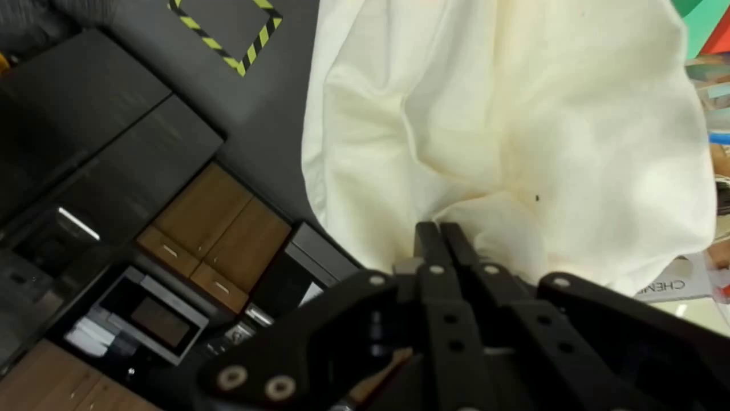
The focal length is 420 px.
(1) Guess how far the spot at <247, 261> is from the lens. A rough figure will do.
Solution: ~2.6 meters.
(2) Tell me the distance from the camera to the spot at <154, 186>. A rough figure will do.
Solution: ~2.2 meters.
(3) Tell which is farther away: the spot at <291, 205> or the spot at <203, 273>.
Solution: The spot at <291, 205>.
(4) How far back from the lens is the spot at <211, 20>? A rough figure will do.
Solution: ~2.1 meters.
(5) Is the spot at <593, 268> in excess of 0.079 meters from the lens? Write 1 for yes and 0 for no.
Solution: 1
